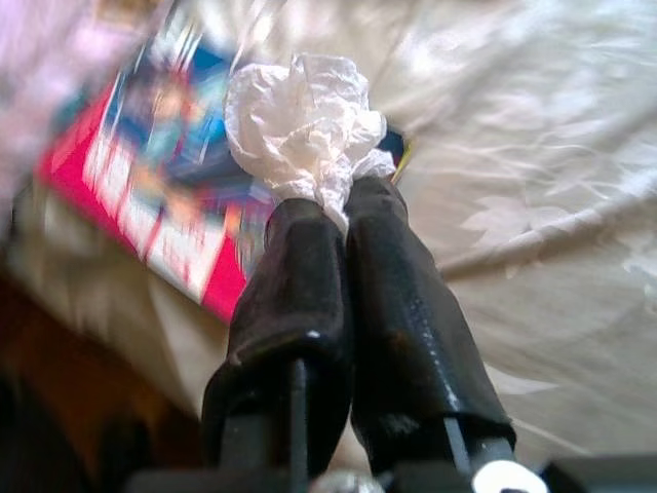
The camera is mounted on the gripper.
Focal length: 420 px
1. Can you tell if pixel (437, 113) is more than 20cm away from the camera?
yes
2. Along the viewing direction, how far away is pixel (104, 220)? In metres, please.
0.257m
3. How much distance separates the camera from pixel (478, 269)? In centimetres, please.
22.1cm
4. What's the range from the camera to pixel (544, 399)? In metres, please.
0.197m
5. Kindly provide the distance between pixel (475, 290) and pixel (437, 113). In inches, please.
4.4in
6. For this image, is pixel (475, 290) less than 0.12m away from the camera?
no
